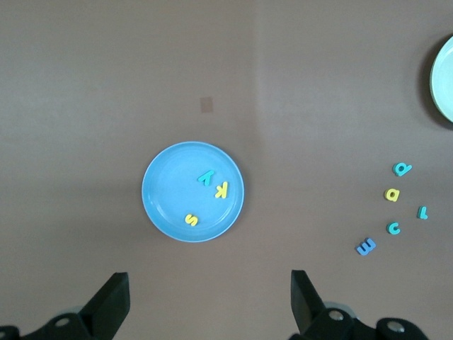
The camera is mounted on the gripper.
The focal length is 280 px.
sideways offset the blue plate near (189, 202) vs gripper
left 7.0 cm

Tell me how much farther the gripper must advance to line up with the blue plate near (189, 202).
38.8 cm

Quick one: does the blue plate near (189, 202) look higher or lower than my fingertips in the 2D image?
higher

